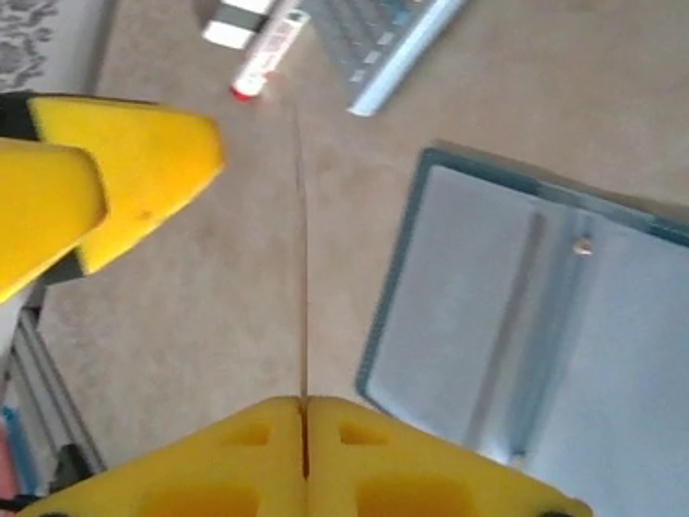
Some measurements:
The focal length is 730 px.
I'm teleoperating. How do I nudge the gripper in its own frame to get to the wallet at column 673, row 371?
right: 9.8 cm, then down: 5.9 cm, then forward: 7.7 cm
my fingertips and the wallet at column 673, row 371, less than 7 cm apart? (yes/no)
no
